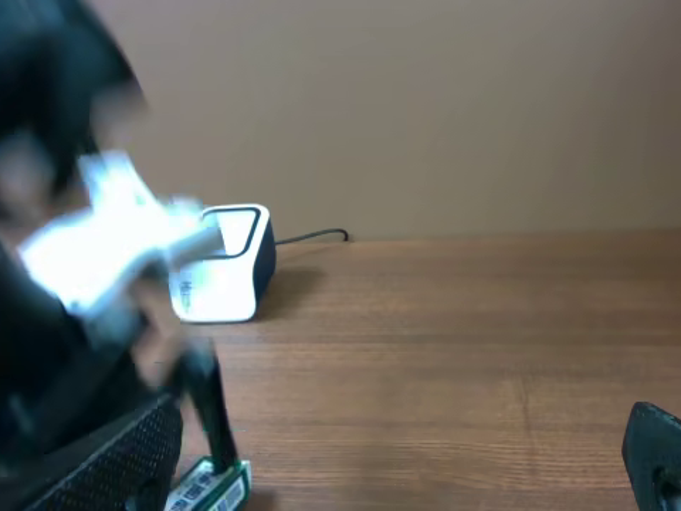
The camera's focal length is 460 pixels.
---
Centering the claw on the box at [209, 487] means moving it 109 mm left and 154 mm down.
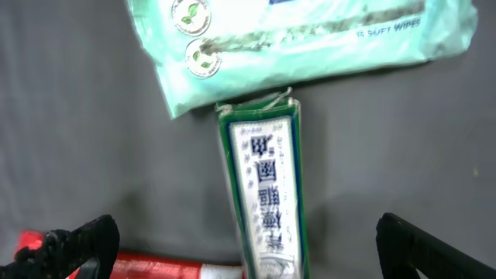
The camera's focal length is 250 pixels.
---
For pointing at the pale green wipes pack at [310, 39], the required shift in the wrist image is up.
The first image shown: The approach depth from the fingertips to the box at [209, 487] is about 106 mm.
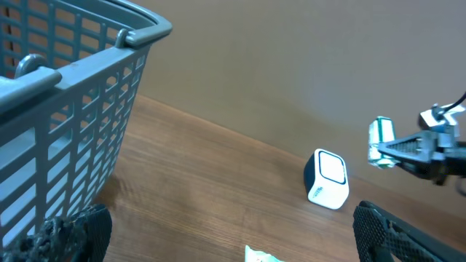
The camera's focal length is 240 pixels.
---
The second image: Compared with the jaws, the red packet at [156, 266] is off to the left.
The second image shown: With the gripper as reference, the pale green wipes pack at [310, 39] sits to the right.
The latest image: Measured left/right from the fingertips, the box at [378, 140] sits 274 mm right.
